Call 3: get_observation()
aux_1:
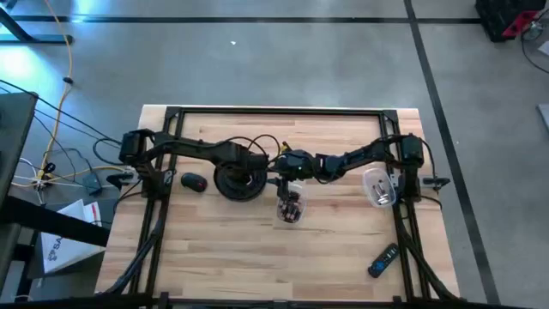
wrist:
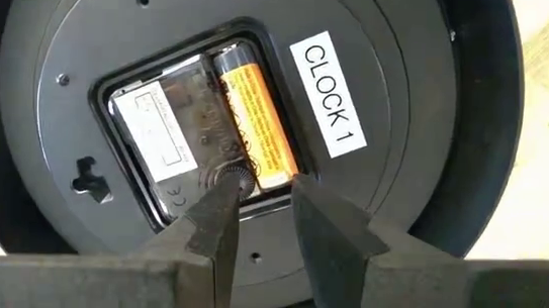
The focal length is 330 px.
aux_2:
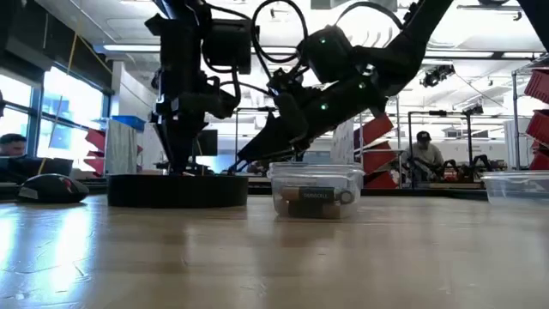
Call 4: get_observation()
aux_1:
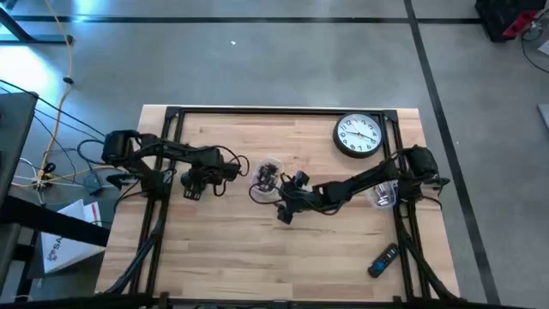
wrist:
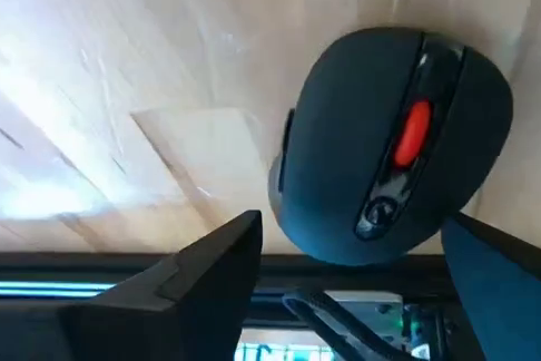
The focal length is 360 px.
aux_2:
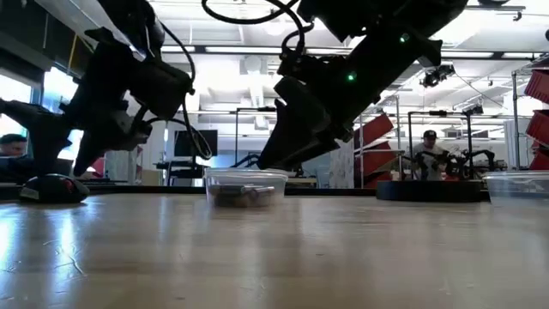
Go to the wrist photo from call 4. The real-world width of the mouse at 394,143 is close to 6 cm.
